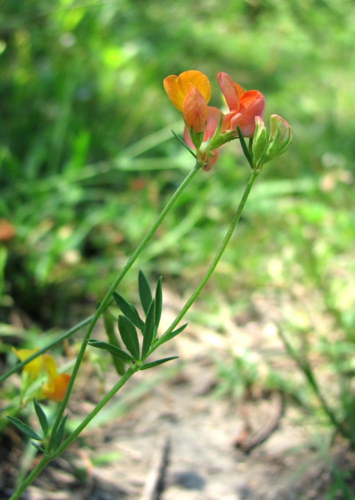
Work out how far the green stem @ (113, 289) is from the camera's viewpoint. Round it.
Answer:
0.16m.
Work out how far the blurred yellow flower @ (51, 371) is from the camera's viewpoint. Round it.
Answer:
0.19m.
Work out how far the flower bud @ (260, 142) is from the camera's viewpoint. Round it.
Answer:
0.16m.
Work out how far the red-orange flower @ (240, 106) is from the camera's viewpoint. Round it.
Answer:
0.17m.
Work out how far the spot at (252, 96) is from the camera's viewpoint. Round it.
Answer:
0.17m.
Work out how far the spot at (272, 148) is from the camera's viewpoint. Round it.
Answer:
0.17m.
